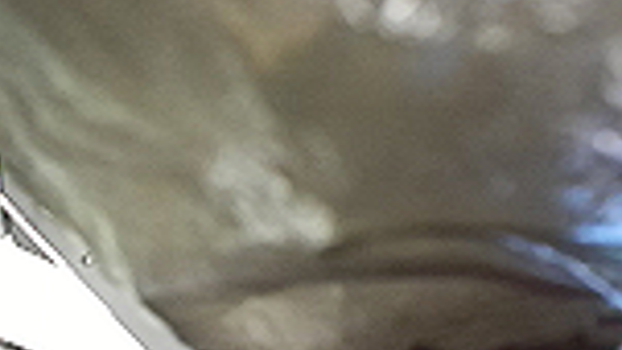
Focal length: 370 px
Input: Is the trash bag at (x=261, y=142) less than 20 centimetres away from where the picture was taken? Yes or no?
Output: Yes.
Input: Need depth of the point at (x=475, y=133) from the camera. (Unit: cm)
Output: Approximately 8.7 centimetres.
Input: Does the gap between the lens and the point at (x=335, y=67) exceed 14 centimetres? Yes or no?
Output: No.
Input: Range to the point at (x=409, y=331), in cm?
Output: Looks like 8.9 centimetres.
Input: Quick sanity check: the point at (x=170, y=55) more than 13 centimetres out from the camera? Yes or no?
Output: No.
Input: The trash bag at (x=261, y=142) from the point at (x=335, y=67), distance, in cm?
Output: Around 2.4 centimetres, point to point.
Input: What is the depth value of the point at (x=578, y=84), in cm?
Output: Its depth is about 9.2 centimetres.
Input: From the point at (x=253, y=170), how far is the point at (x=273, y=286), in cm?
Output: My estimate is 3.1 centimetres.
